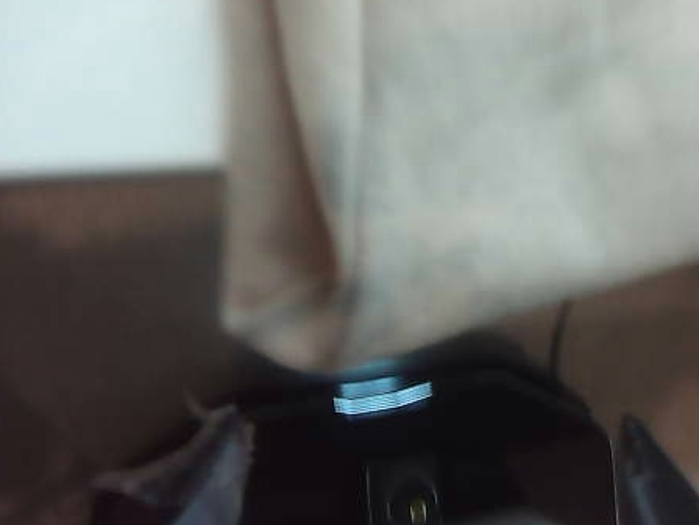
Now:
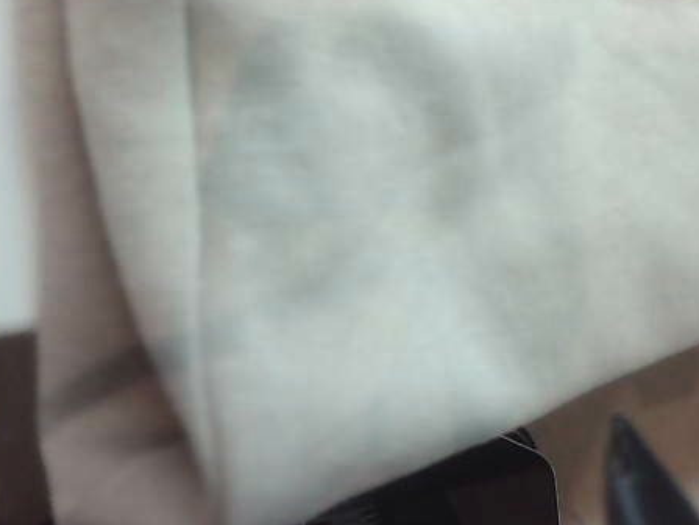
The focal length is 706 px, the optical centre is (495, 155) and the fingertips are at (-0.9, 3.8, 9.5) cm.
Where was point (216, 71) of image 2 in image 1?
out of view
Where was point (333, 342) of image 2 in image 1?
[459, 189]
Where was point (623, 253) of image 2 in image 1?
out of view
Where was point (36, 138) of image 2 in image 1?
[234, 11]
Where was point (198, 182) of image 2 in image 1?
[362, 44]
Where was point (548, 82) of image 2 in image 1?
out of view
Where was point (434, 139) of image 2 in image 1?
[551, 34]
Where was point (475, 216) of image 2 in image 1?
[581, 103]
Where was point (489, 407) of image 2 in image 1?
[584, 267]
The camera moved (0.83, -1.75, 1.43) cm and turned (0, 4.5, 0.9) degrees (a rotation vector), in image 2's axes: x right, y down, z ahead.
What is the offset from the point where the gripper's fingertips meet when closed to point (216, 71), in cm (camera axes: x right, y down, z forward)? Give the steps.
Match in image 1: out of view, so can't triangulate
Depth ~ 8.1 cm
Right of the camera = (x - centre x) * depth / focal length = (216 - 495) * 8.1 / 706 = -3.2 cm
Down from the camera = (y - centre y) * depth / focal length = (71 - 155) * 8.1 / 706 = -1.0 cm
Offset = (right, down, depth) - fingertips = (-3.2, -1.0, 8.1) - (-0.9, 3.8, 9.5) = (-2.3, -4.8, -1.4) cm
Between the fingers? no
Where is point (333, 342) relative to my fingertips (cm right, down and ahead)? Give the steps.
Match in image 1: (459, 189)
Lens distortion: small
With the camera's turn undone = (459, 189) rotated by (0, -4.5, -0.9) degrees = (404, 190)
Shift in y = 190 - 342 = -152 px
Pixels from centre = 190 - 155 = 35 px
Depth = (focal length * move down - pixels from centre * move ahead) / shift = (706 * (-1.75) - 35 * 1.43) / (-152) = (-1235.5 - 50.05) / (-152) = -1285.55 / (-152) = 8.5 cm
Right of the camera = (x - centre x) * depth / focal length = (333 - 495) * 8.5 / 706 = -2.0 cm
Down from the camera = (y - centre y) * depth / focal length = (342 - 155) * 8.5 / 706 = 2.3 cm
Offset = (right, down, depth) - fingertips = (-2.0, 2.3, 8.5) - (-0.9, 3.8, 9.5) = (-1.1, -1.5, -1.0) cm
Between the fingers? no
